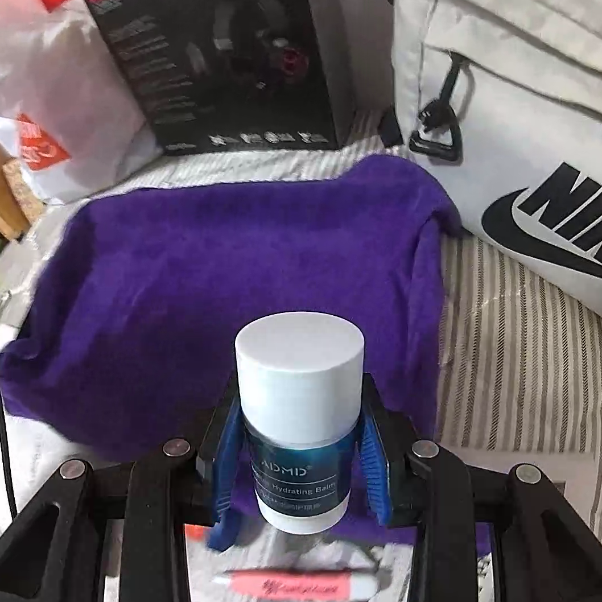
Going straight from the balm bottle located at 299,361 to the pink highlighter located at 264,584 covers 14.9 cm.
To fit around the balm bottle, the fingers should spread 3.0 cm.
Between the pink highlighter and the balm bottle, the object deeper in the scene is the pink highlighter.
